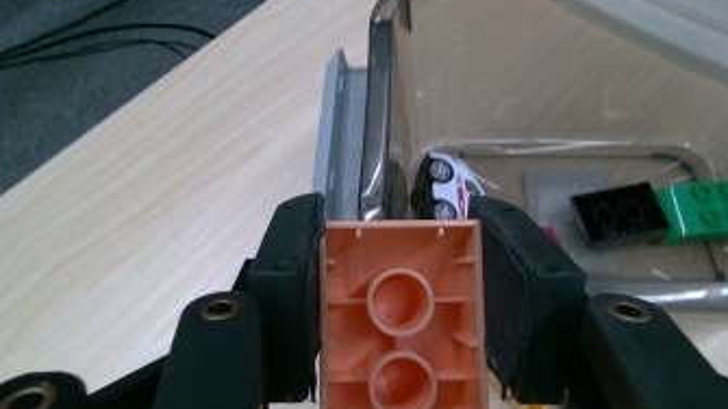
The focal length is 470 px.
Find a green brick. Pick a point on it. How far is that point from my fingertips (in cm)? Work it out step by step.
Where the fingertips would meet: at (396, 242), depth ≈ 11.4 cm
Green brick: at (707, 209), depth ≈ 27.4 cm
Ahead = object depth - fingertip depth = 27.4 - 11.4 = 16.0 cm
Right of the fingertips ≈ 19.6 cm
Down from the fingertips ≈ -0.8 cm
Straight-line distance = √(ahead² + right² + down²) = √(16.0² + 19.6² + (-0.8)²) = 25.3 cm
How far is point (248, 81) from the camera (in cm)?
38.1
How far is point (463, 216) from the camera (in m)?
0.27
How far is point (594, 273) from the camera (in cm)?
28.0
